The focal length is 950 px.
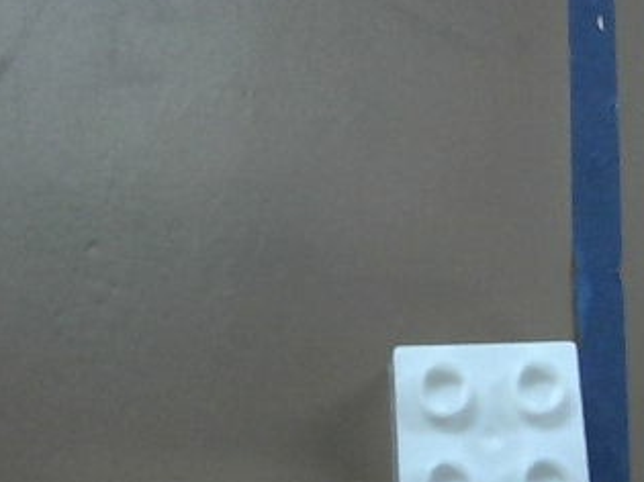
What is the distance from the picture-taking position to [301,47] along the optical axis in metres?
0.201

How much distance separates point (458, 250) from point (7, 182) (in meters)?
0.091

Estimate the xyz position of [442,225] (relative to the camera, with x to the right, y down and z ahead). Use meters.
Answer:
(0.024, -0.003, 0.189)

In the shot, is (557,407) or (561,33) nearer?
(557,407)

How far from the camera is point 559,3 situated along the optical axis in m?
0.203

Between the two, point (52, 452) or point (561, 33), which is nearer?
point (52, 452)

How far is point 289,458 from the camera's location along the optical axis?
176 millimetres

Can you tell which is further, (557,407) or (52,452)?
(52,452)

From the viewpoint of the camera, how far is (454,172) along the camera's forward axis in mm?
192

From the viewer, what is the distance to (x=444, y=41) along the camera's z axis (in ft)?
0.658

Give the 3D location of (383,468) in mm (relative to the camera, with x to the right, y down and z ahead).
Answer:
(11, 42, 175)

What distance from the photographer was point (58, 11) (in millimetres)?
204

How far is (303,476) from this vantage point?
0.175 metres

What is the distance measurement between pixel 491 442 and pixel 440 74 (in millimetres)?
80

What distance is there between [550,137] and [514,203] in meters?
0.016

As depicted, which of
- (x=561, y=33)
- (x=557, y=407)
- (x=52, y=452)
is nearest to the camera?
(x=557, y=407)

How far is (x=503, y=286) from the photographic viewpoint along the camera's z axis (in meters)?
0.185

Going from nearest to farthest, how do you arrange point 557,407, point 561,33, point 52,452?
point 557,407, point 52,452, point 561,33

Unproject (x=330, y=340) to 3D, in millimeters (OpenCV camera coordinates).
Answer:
(2, 19, 183)

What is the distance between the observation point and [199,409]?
7.06 inches

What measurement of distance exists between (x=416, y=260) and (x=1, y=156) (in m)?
0.086

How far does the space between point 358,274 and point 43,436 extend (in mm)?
66

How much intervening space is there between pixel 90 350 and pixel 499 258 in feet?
0.266
